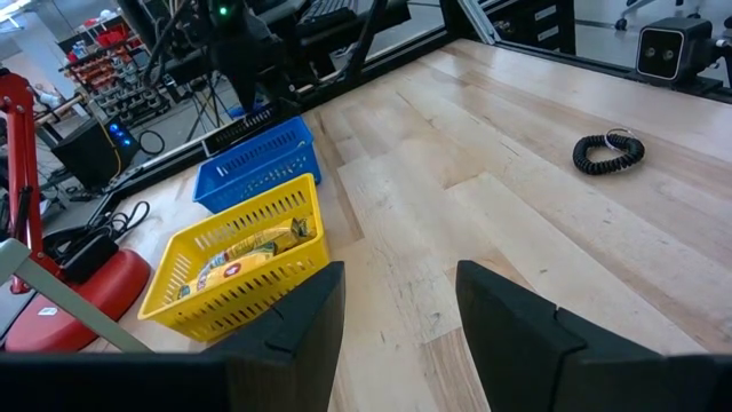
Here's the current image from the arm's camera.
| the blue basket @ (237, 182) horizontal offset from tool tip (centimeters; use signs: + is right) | -16 |
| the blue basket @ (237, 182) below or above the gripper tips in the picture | above |
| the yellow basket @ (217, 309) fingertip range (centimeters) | 23 |
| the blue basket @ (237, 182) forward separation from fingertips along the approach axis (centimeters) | 30 |
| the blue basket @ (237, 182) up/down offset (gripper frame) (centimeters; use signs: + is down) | 6 |
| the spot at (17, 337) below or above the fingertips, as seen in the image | below |
